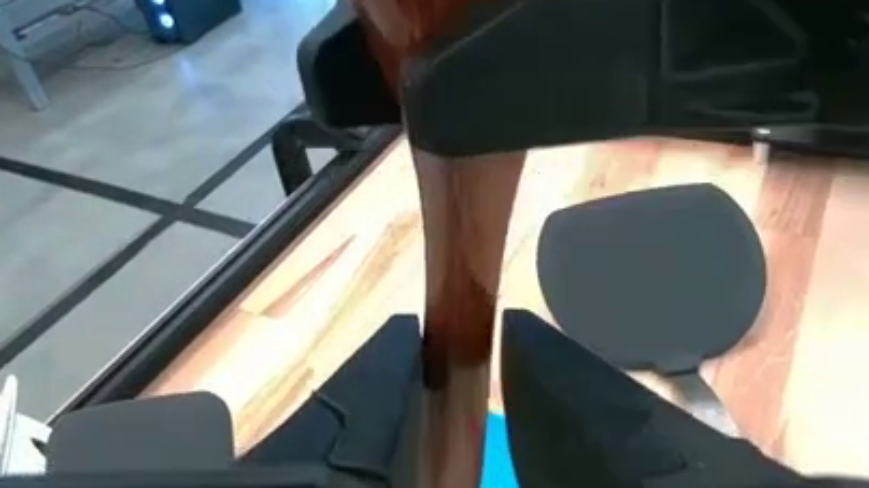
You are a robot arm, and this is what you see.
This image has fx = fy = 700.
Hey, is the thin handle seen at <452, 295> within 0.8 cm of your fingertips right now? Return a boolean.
false
